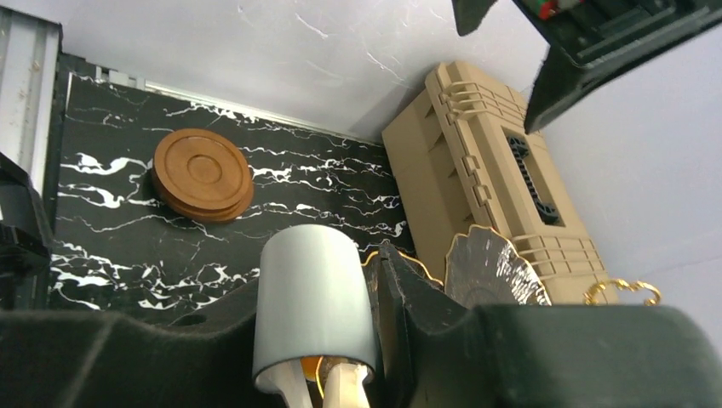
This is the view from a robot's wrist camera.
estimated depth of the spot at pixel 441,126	57.8 cm
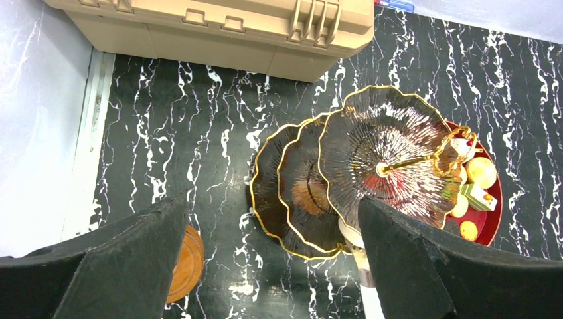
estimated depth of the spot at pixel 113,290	8.1 cm
